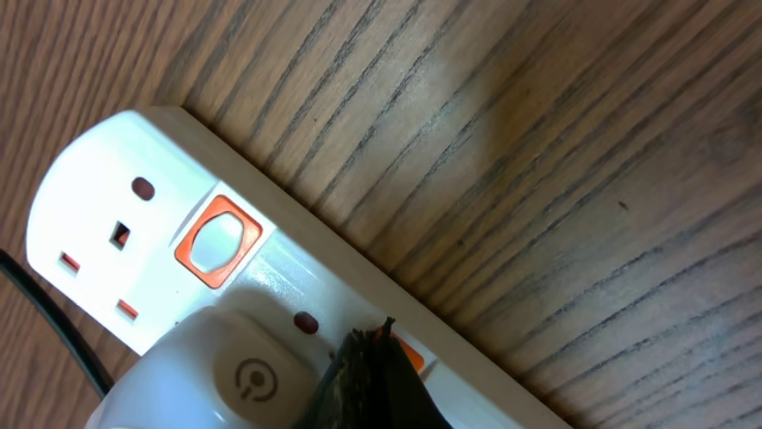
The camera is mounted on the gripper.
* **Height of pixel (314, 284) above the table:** 2 cm.
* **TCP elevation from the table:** 3 cm.
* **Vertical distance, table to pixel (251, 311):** 3 cm.
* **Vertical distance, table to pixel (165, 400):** 6 cm.
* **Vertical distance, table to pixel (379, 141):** 0 cm.
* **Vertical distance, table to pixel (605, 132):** 0 cm.
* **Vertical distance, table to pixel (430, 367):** 2 cm.
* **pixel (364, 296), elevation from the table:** 2 cm.
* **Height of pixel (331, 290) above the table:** 2 cm.
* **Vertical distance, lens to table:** 10 cm.
